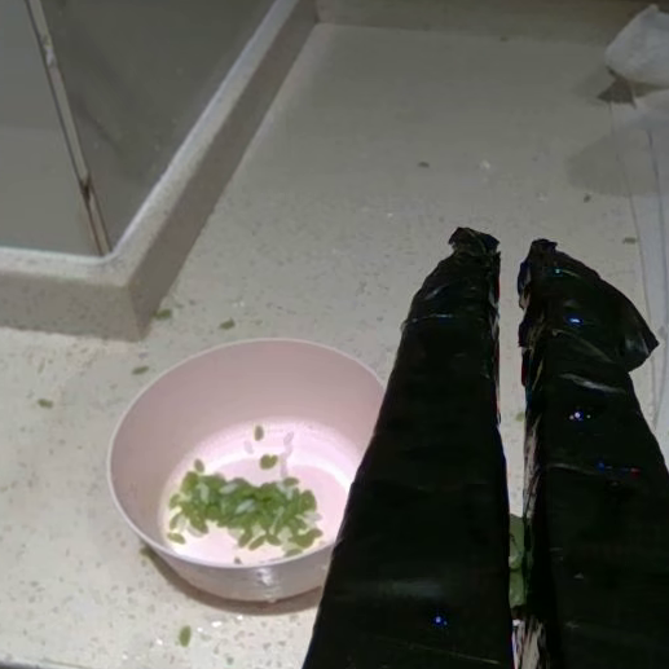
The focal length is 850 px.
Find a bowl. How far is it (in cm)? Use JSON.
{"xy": [259, 410], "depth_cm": 40.3}
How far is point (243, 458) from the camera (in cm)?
39.1
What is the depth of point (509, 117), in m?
0.624
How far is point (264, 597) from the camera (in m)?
0.333
